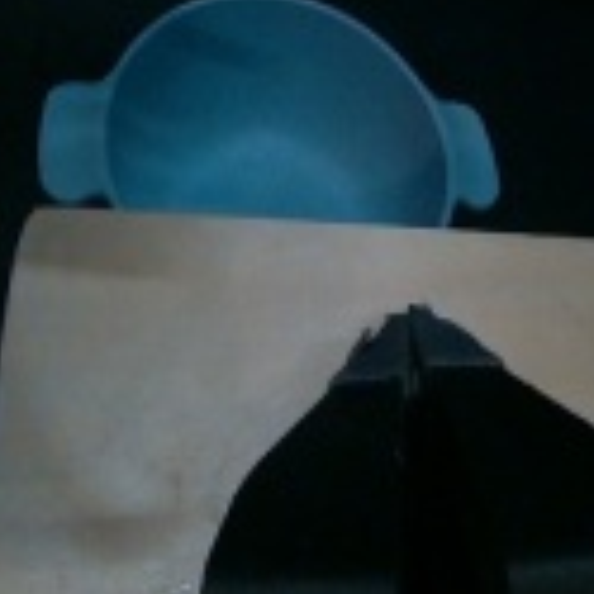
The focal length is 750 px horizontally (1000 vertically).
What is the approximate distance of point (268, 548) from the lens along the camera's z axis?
0.08 meters

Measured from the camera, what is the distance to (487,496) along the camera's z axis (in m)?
0.08

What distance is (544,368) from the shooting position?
168mm

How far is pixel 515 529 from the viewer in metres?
0.08

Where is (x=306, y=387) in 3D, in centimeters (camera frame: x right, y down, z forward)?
(0.2, 1.4, 15.6)

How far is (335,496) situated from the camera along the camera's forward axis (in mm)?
85

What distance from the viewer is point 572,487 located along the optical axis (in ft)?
0.27

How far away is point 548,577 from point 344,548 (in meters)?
0.02

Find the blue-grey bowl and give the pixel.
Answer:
(258, 111)

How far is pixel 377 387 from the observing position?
4.28 inches

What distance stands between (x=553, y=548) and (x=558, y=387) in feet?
0.32

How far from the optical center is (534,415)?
97mm

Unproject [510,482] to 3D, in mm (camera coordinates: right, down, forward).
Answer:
(25, 16, 84)
